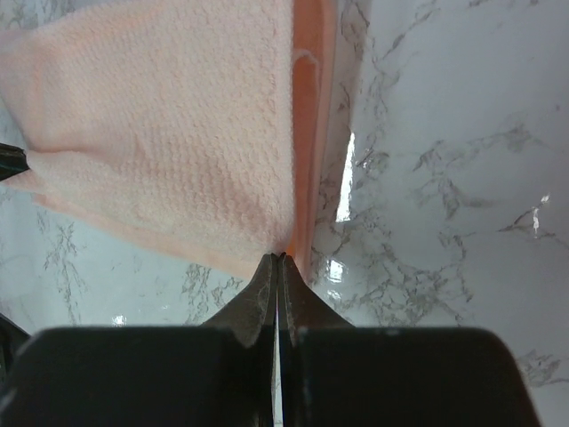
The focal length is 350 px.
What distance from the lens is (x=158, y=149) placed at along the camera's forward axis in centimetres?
19.0

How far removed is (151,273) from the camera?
9.31 inches

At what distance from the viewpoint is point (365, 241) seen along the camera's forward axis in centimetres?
15.1

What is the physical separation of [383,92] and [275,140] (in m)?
0.050

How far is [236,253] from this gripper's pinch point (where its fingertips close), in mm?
36

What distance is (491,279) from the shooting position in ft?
0.418

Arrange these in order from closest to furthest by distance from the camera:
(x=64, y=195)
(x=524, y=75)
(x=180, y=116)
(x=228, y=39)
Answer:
(x=524, y=75) < (x=228, y=39) < (x=180, y=116) < (x=64, y=195)

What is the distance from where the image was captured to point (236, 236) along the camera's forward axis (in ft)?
0.544

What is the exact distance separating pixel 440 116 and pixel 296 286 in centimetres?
8.2

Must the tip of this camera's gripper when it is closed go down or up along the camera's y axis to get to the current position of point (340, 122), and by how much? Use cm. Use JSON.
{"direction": "up", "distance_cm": 6.0}

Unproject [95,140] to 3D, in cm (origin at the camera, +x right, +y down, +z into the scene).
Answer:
(-12.0, -4.8, 22.2)

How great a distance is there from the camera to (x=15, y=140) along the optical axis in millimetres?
306

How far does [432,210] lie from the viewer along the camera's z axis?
0.134 metres

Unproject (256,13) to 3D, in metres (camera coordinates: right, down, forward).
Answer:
(-0.012, -0.088, 0.152)

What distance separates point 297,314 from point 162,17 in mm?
171

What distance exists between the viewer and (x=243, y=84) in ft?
0.525

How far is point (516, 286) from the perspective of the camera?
0.124 meters

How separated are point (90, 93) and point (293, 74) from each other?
147 mm

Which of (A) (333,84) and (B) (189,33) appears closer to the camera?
(A) (333,84)

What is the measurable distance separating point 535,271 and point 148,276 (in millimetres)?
219

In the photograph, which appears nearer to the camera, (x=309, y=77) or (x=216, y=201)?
(x=309, y=77)

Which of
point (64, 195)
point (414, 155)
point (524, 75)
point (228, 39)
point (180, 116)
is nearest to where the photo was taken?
point (524, 75)

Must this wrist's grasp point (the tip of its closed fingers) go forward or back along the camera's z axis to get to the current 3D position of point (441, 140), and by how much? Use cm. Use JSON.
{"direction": "back", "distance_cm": 2.1}

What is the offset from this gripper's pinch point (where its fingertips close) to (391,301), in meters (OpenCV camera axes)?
(0.049, 0.017, 0.001)

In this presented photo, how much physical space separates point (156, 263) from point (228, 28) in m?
0.151

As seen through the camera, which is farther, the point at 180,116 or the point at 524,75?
the point at 180,116

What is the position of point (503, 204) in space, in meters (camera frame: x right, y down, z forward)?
(0.078, -0.004, 0.121)
